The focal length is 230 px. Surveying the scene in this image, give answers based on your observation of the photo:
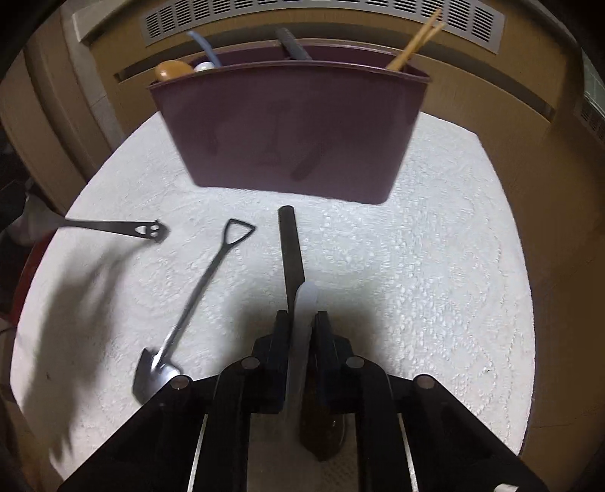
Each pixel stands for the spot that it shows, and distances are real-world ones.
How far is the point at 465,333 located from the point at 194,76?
235mm

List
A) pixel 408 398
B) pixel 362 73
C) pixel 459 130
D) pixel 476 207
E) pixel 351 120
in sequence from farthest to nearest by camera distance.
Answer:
pixel 459 130 → pixel 476 207 → pixel 351 120 → pixel 362 73 → pixel 408 398

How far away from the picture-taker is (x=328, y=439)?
3.75 inches

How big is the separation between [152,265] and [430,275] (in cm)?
20.3

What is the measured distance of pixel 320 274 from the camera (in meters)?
0.146

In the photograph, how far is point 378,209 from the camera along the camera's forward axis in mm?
171

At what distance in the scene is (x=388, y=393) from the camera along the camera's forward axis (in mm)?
61

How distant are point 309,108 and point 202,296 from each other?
0.435 feet

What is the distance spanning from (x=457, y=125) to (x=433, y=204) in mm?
225

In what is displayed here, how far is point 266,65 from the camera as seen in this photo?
92mm

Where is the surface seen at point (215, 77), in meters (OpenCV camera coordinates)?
(-0.050, -0.104, 0.099)

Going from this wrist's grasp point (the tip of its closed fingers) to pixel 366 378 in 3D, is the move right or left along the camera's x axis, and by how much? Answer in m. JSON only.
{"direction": "right", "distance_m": 0.021}

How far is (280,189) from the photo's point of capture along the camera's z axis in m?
0.179

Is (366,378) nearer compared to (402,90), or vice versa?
(366,378)

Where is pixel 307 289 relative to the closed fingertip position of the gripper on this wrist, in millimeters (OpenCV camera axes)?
(2, -17, 5)

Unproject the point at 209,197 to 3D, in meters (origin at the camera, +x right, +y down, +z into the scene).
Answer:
(-0.078, -0.050, 0.184)

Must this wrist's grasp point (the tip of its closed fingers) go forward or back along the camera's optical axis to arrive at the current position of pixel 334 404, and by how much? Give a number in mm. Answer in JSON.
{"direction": "back", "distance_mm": 63}

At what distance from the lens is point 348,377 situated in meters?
0.074

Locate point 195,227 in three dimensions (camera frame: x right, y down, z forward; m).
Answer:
(-0.083, -0.023, 0.168)

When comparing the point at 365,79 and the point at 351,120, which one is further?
the point at 351,120

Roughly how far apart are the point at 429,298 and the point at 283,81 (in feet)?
0.515

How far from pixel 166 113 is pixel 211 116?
0.129ft

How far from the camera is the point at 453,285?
136 mm

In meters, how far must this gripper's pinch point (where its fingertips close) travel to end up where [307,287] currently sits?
0.020

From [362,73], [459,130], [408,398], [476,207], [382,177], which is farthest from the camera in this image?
[459,130]

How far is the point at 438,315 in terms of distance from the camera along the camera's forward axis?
5.01 inches
